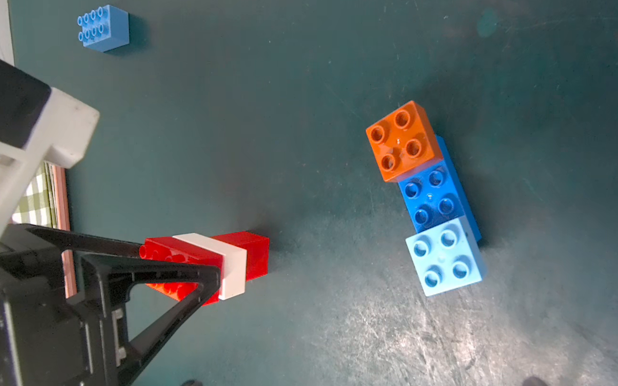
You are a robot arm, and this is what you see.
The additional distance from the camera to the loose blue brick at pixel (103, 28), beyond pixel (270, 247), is 12 centimetres.
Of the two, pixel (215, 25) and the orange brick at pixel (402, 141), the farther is pixel (215, 25).
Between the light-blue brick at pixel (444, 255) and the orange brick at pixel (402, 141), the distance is 6 centimetres.
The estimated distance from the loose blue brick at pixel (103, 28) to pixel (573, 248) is 49 centimetres.
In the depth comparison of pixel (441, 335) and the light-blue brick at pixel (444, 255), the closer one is the light-blue brick at pixel (444, 255).
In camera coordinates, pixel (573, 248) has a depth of 16 centimetres.
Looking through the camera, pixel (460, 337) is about 19 centimetres away.
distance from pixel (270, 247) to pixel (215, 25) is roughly 20 centimetres
